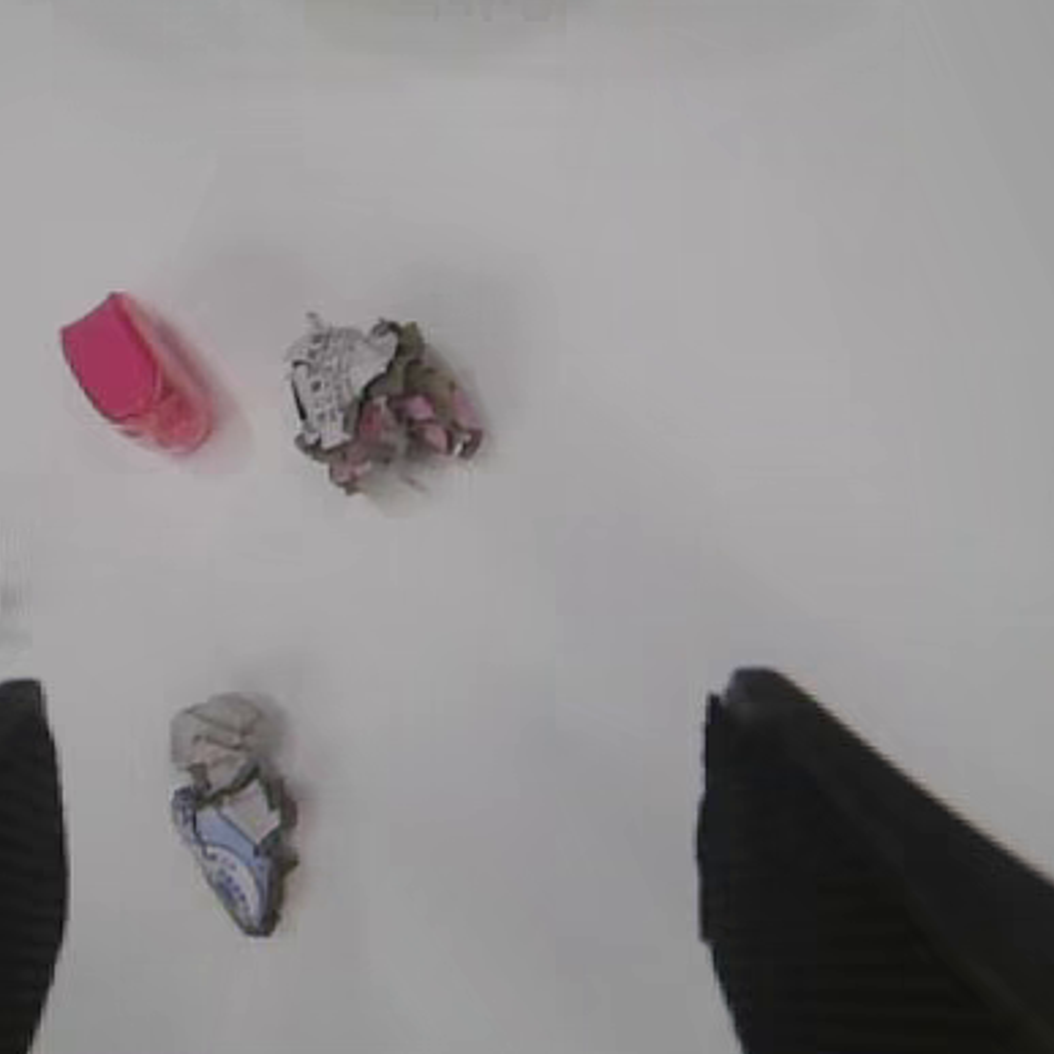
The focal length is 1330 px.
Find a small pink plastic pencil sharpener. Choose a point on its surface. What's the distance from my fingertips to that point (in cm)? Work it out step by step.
Where the fingertips would meet: pixel (374, 714), depth ≈ 12.1 cm
Small pink plastic pencil sharpener: pixel (129, 369), depth ≈ 30.5 cm
Ahead = object depth − fingertip depth = 30.5 − 12.1 = 18.4 cm
Right of the fingertips ≈ -5.8 cm
Down from the fingertips ≈ -4.0 cm
Straight-line distance = √(ahead² + right² + down²) = √(18.4² + (-5.8)² + (-4.0)²) = 19.7 cm
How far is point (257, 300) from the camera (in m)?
0.341
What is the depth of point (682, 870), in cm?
30.0
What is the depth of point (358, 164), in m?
0.342
